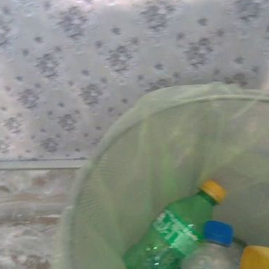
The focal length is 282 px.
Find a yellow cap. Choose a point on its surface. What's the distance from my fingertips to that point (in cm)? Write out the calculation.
Where the fingertips would meet: at (103, 261), depth ≈ 9.3 cm
Yellow cap: at (214, 191), depth ≈ 34.7 cm
Ahead = object depth - fingertip depth = 34.7 - 9.3 = 25.4 cm
Right of the fingertips ≈ 14.1 cm
Down from the fingertips ≈ 0.9 cm
Total distance = √(ahead² + right² + down²) = √(25.4² + 14.1² + 0.9²) = 29.1 cm
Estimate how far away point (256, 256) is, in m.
0.085
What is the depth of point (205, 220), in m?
0.335
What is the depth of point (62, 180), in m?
0.588
